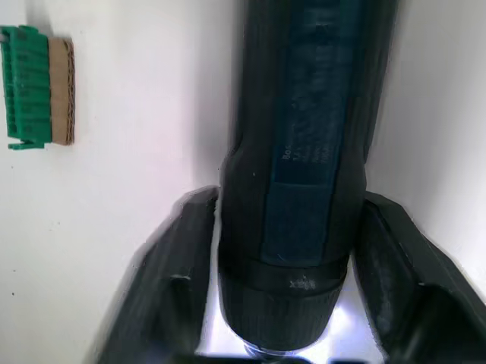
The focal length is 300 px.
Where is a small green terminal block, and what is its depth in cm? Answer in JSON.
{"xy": [24, 47], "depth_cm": 11.1}
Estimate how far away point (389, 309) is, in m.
0.07
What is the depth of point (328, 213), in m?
0.07
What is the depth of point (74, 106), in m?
0.13
